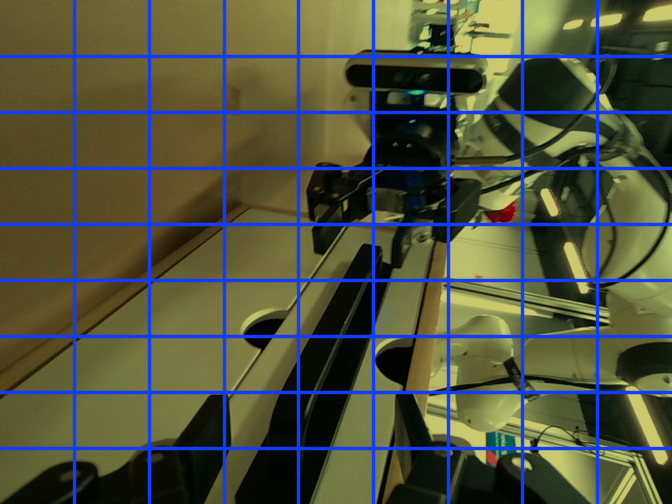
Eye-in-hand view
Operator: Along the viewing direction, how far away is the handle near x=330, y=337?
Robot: 0.200 m.
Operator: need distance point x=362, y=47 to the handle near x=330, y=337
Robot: 0.728 m.
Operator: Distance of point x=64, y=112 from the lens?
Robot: 0.210 m.
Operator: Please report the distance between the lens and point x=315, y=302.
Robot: 0.280 m.
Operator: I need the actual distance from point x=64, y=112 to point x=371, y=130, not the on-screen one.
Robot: 0.218 m.
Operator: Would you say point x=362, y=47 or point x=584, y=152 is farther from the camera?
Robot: Point x=362, y=47.
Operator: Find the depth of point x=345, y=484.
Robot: 0.167 m.
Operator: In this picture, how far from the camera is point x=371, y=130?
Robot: 0.343 m.
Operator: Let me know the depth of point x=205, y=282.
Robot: 0.291 m.
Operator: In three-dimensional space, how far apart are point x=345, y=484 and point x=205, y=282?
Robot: 0.175 m.
